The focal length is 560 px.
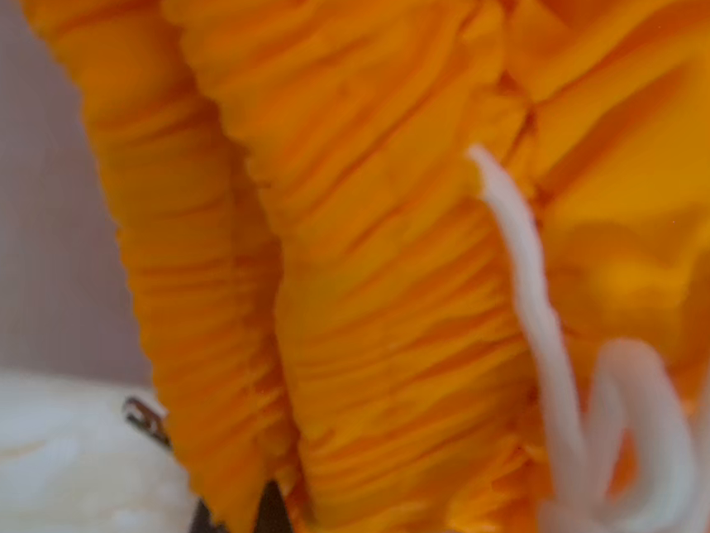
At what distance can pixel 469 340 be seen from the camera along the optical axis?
9.0 centimetres

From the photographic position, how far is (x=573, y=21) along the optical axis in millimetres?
82

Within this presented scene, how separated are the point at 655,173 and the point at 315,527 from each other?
0.072 m

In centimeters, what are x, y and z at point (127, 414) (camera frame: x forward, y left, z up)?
(10.7, 4.5, -2.7)

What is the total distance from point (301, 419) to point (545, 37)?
0.061m

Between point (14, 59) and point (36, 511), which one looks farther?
point (36, 511)

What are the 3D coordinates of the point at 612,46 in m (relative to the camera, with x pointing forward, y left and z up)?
(0.082, -0.034, 0.029)

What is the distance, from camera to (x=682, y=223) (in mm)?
99

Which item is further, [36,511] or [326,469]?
[36,511]

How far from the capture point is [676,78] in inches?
3.46

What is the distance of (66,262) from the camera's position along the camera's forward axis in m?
0.089

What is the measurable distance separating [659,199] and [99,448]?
10.8 cm

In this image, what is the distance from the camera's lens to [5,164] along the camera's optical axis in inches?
3.05

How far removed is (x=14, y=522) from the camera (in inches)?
4.34

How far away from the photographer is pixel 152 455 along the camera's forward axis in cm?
11.4

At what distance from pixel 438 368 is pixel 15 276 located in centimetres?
7.0

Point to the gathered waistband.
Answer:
[321, 40]
